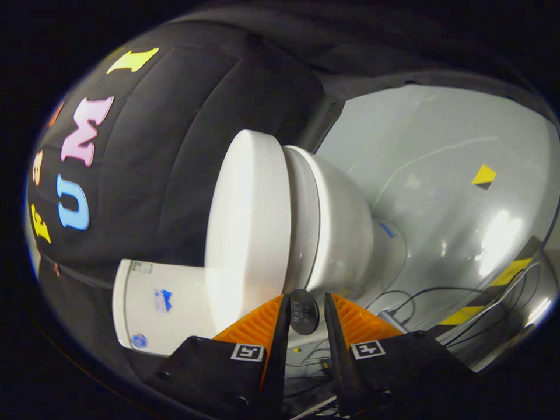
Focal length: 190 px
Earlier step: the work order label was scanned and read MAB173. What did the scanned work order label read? MAB173
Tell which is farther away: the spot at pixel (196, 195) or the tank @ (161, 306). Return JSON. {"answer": "spot at pixel (196, 195)"}
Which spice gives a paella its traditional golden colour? Saffron
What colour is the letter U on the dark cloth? Light blue
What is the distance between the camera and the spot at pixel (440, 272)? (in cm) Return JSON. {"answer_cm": 30.1}
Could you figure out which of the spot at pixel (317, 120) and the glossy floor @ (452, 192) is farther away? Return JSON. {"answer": "spot at pixel (317, 120)"}
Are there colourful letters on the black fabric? Yes, there are colourful letters on the black fabric.
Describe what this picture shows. A wide-angle view from above a gripper with orange fingers shows a white toilet on a shiny grey floor, beside a black fabric backdrop and some loose cables.
